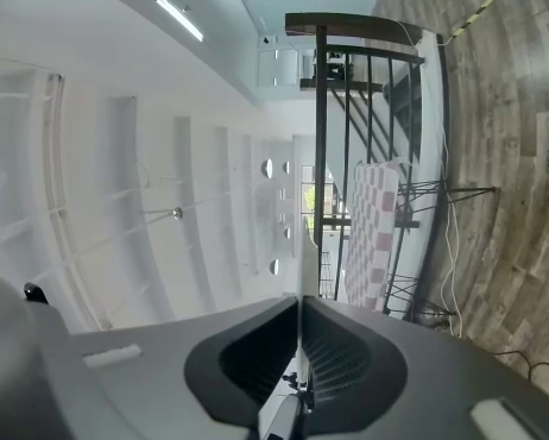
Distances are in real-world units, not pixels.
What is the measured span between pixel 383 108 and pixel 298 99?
1.91 m

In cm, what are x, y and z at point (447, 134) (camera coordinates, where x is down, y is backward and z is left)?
(-66.8, -93.4, -132.2)

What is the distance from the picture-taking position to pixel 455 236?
93.8 centimetres

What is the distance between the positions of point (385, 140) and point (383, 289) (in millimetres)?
2555

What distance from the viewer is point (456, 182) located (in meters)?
0.92

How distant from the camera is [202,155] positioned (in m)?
4.36

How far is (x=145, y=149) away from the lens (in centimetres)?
280.6

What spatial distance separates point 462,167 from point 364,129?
6.325 ft

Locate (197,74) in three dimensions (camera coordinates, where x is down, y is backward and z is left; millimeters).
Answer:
(-1789, -1847, 1026)

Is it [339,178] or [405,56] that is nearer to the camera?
[405,56]

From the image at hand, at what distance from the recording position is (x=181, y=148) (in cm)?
375.6

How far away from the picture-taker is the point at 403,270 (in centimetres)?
150.0

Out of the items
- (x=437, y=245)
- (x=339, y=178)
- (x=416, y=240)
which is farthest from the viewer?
(x=339, y=178)

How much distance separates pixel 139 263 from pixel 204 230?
6.617 feet

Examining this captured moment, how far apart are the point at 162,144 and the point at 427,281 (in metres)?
4.60

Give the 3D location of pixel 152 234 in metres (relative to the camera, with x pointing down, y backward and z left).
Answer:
(0.277, -3.063, 2.217)

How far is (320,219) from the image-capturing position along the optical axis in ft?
4.89

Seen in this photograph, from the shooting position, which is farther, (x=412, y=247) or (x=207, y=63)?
(x=207, y=63)

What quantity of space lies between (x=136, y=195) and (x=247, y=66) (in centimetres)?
371.9

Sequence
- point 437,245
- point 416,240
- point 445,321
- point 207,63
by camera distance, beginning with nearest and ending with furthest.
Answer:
1. point 445,321
2. point 437,245
3. point 416,240
4. point 207,63

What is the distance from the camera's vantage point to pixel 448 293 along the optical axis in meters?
0.96

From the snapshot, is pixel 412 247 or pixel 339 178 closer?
pixel 412 247

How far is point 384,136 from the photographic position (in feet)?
7.74
